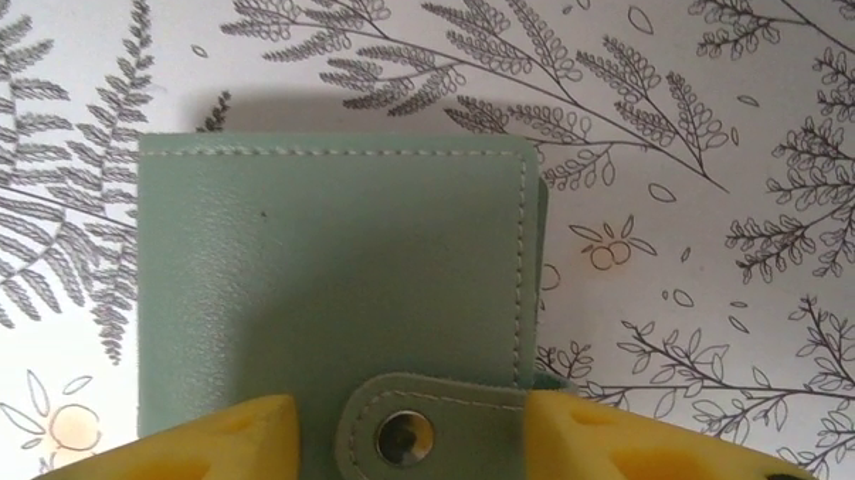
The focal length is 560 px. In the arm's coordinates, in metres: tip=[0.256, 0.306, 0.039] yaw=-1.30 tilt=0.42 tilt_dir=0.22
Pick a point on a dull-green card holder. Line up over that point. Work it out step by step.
Dull-green card holder: pixel (352, 275)
Spot straight below the gripper: (412, 418)
Offset right in the picture ≈ -0.010 m
Offset up in the picture ≈ 0.025 m
Picture right, in the arm's axes = (cos(yaw), sin(yaw)) = (cos(-1.30), sin(-1.30)) = (0.267, -0.964)
Picture up, in the arm's axes = (-sin(yaw), cos(yaw)) = (0.964, 0.267)
Move = offset right × picture right + offset up × picture up = -0.010 × (0.267, -0.964) + 0.025 × (0.964, 0.267) = (0.021, 0.016) m
Goal = tip + move = (0.256, 0.306) + (0.021, 0.016) = (0.277, 0.322) m
Distance to move = √(0.021² + 0.016²) = 0.026 m
Lined up before moving (within 0.02 m)? 0.026 ≥ 0.02, so no
